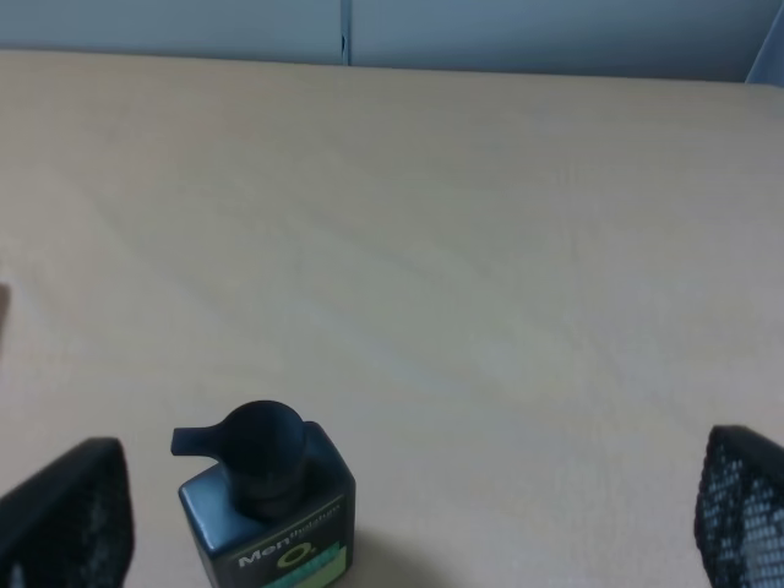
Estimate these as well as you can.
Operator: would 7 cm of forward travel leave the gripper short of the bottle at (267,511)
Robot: Yep.
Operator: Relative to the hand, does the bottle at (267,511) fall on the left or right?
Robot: Left.
